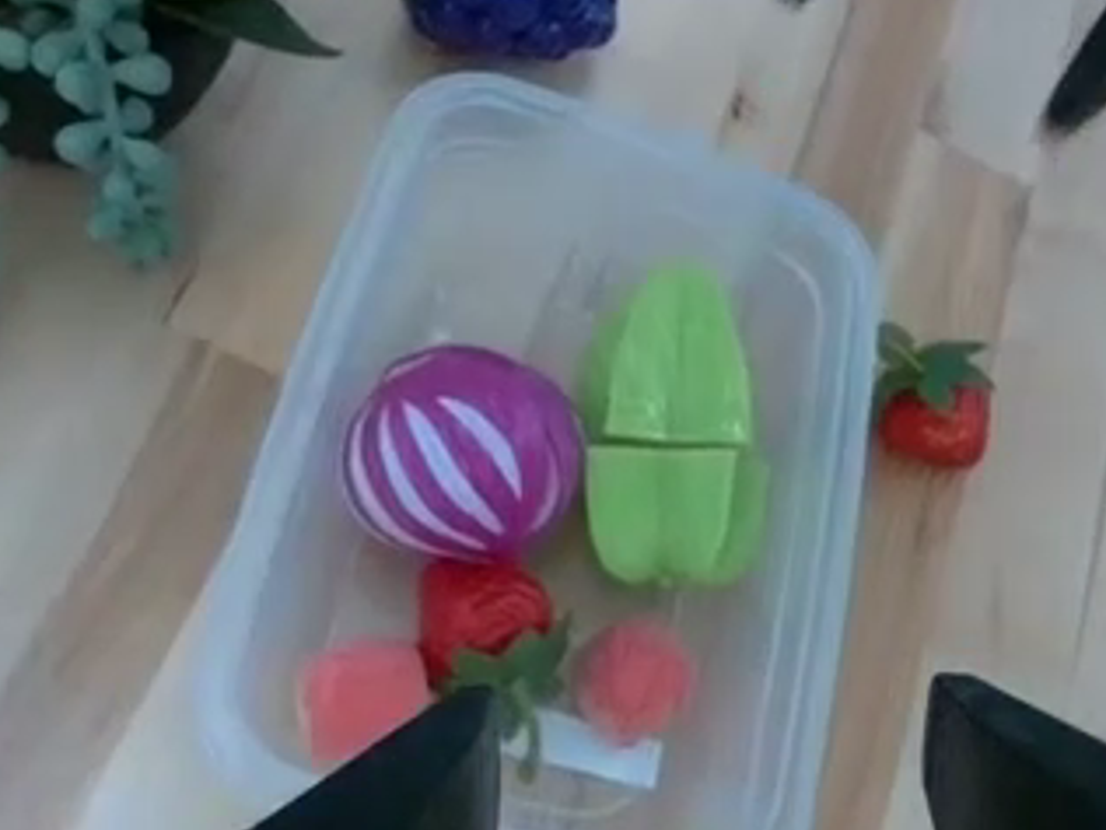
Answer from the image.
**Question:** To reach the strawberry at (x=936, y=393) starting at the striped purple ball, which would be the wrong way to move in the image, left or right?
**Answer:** Left.

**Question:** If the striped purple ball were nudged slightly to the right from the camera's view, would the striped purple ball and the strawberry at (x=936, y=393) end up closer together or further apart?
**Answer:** Closer together.

